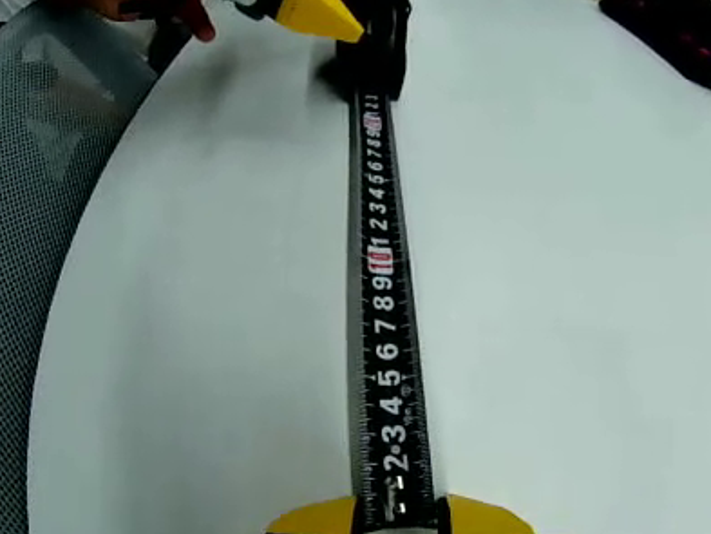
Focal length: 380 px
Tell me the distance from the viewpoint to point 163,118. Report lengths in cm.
About 26.6 cm.
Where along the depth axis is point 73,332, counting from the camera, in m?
About 0.168 m.
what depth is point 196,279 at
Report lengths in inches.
About 6.9 in.
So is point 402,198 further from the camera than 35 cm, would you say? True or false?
False.
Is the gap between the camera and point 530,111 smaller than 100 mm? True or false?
False.
